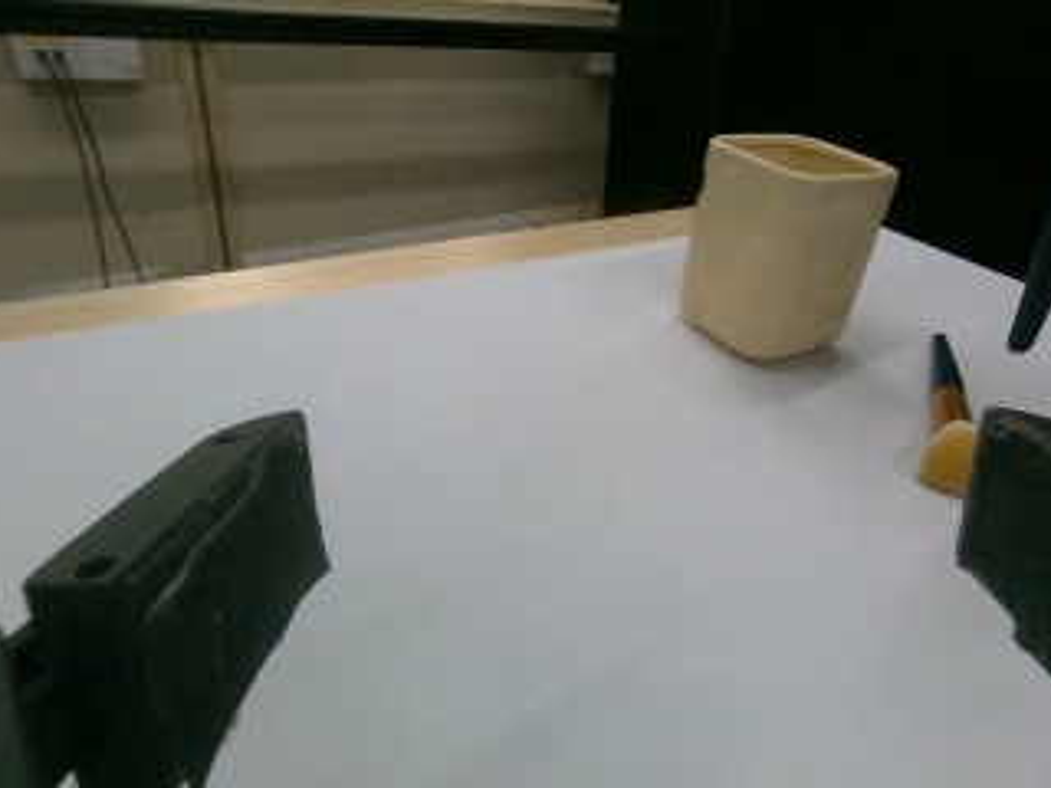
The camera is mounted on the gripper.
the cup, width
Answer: It's about 9.5 centimetres across.
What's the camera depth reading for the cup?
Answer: Around 34.8 centimetres.
